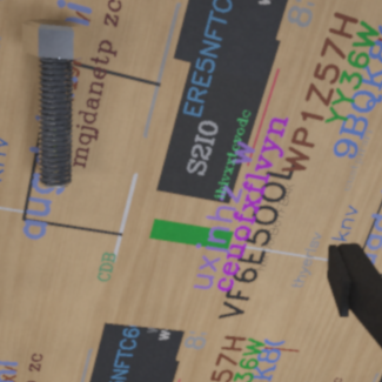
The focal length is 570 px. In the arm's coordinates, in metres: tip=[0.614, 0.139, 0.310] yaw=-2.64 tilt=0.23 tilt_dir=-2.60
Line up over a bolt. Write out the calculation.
Bolt: at (55, 92)
Where the gripper would land: (109, 97)
Gap right in the image ≈ -0.030 m
Gap up in the image ≈ 0.012 m
Image right, in the arm's axes = (cos(yaw), sin(yaw)) = (cos(-2.64), sin(-2.64)) = (-0.877, -0.481)
Image up, in the arm's axes = (-sin(yaw), cos(yaw)) = (0.481, -0.877)
Move = gap right * image right + gap up * image up = -0.030 * (-0.877, -0.481) + 0.012 * (0.481, -0.877) = (0.032, 0.004) m
Goal = tip + move = (0.614, 0.139) + (0.032, 0.004) = (0.646, 0.143) m
Distance to move = sqrt(0.032^2 + 0.004^2) = 0.032 m
Lined up before the move (within 0.02 m)? 0.032 >= 0.02, so no
